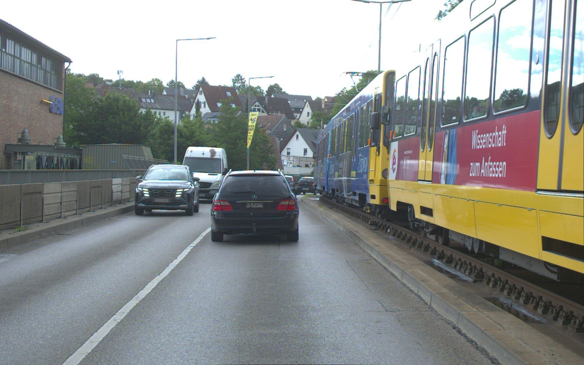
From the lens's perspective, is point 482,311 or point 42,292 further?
point 42,292

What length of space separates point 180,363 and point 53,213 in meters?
16.2

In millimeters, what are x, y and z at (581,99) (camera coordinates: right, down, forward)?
(2207, -594, 7905)

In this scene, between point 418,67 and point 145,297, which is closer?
point 145,297

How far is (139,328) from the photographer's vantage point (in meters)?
9.93

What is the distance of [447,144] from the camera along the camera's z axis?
1424 centimetres

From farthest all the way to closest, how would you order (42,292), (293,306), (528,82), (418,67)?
(418,67)
(42,292)
(293,306)
(528,82)

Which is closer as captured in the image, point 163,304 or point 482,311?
point 482,311

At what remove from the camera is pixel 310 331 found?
32.6ft

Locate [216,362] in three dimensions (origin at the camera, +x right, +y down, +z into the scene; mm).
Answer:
(-589, 1468, 8372)

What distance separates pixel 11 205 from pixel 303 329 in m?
11.9

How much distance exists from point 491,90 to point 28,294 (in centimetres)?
603

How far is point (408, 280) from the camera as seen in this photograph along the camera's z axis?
1391 cm

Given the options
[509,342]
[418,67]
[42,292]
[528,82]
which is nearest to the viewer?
[509,342]

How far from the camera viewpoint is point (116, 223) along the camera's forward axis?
2823cm

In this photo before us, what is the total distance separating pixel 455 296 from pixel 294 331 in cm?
231

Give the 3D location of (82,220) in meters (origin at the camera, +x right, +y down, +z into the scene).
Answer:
(-5.07, 1.01, 25.45)

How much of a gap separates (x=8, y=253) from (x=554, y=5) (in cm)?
1174

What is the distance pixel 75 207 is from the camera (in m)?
26.6

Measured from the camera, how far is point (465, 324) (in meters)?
9.59

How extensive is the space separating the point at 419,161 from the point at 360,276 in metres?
2.92

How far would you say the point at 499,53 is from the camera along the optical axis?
11.2 m

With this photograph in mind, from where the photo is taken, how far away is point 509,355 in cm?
791
